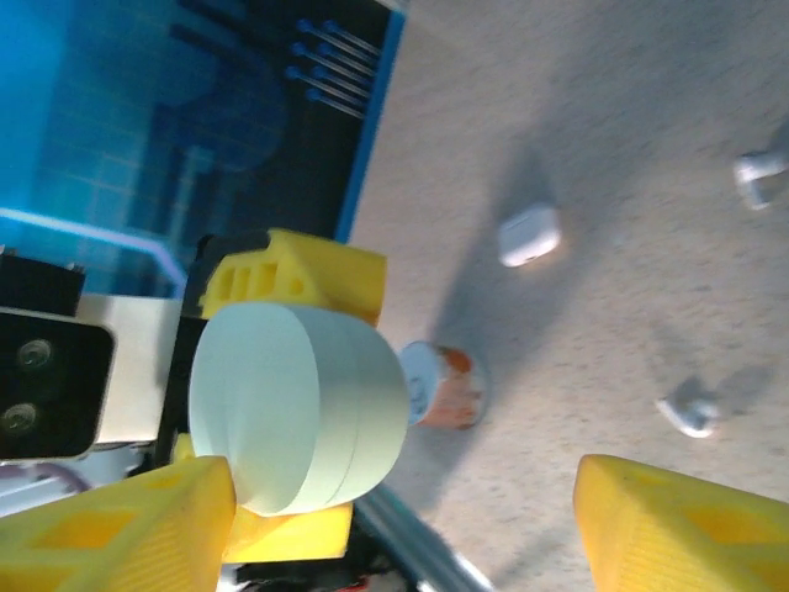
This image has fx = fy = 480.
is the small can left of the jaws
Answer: no
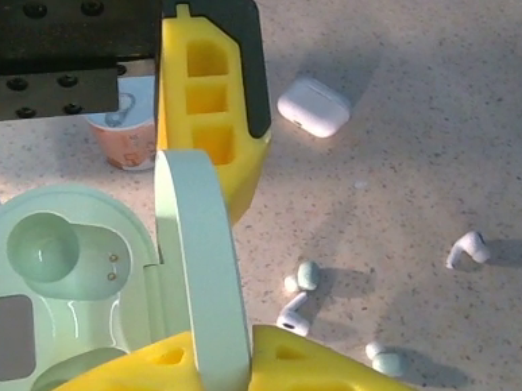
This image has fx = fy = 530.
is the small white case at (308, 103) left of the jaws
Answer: no
